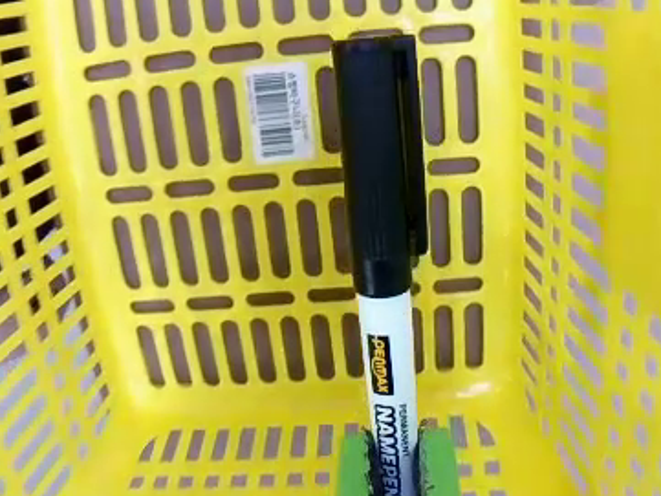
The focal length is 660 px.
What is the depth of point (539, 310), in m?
0.258
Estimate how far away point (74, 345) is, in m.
0.270
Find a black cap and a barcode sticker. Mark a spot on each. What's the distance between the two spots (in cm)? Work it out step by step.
Black cap: at (378, 79), depth ≈ 10.9 cm
Barcode sticker: at (279, 88), depth ≈ 25.5 cm
Gap in the image plane ≈ 5.2 cm
Depth gap = 25.5 - 10.9 = 14.6 cm
Distance = √(gap in the image plane² + depth gap²) = √(5.2² + 14.6²) = 15.5 cm
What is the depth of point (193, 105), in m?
0.261
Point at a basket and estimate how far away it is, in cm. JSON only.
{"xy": [68, 365], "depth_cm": 26.4}
